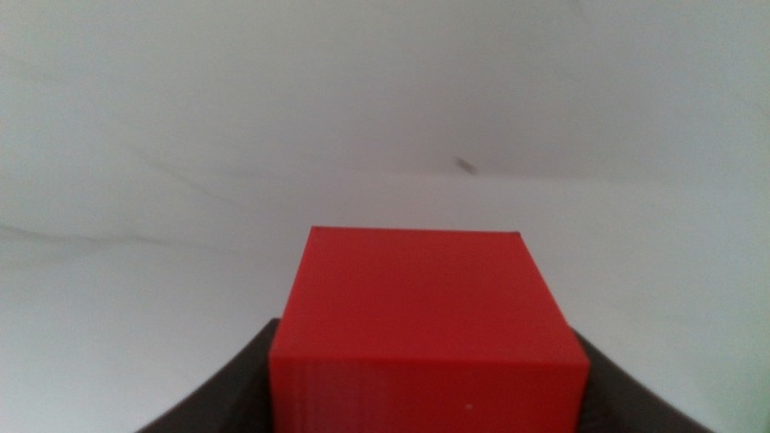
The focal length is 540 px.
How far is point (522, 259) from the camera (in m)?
0.14
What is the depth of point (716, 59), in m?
0.18
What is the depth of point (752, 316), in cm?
20.7
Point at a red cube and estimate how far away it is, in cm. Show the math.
Position in the image: (424, 331)
Edge pixels: (277, 330), (570, 330)
Size in the image = 570 - 277 = 293 px
Physical size ≈ 5.7 cm
Distance = focal length · physical size / size in the image = 540 · 5.7 / 293 = 10.5 cm
